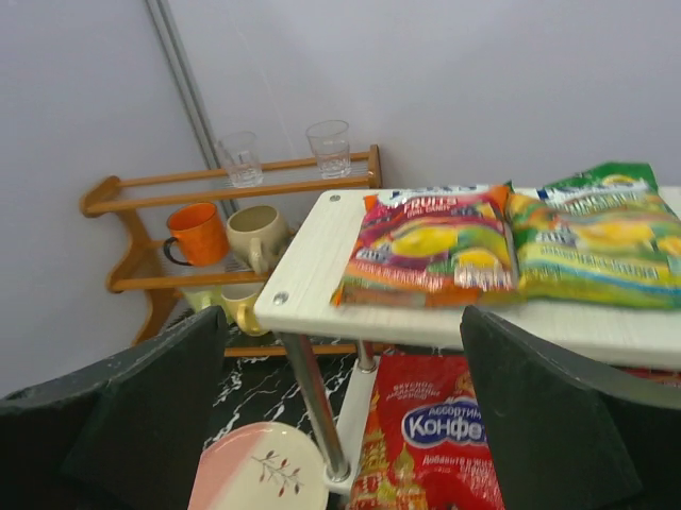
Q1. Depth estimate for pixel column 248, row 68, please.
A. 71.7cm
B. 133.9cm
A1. A. 71.7cm

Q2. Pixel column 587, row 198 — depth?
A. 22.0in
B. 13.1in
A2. B. 13.1in

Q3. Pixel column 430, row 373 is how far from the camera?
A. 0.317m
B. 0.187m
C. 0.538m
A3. C. 0.538m

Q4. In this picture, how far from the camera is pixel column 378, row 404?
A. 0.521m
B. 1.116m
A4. A. 0.521m

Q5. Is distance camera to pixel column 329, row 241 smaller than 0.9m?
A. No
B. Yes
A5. B. Yes

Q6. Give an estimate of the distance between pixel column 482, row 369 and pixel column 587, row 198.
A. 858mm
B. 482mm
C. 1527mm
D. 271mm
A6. D. 271mm

